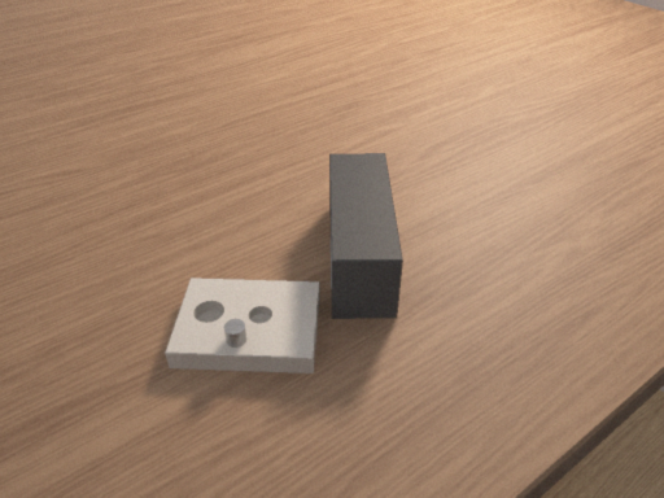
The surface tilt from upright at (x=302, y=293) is 90°.
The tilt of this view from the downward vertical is 50°.
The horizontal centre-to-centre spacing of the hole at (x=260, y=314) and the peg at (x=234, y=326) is 1 inch.
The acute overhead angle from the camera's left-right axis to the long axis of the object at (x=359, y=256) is 89°.
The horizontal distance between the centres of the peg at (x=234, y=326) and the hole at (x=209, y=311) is 1 inch.
